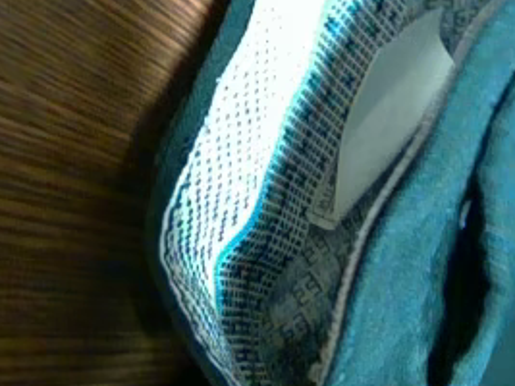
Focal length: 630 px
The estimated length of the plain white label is 4.5cm.
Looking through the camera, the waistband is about 11.0cm away.
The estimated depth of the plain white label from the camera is 12.6cm.
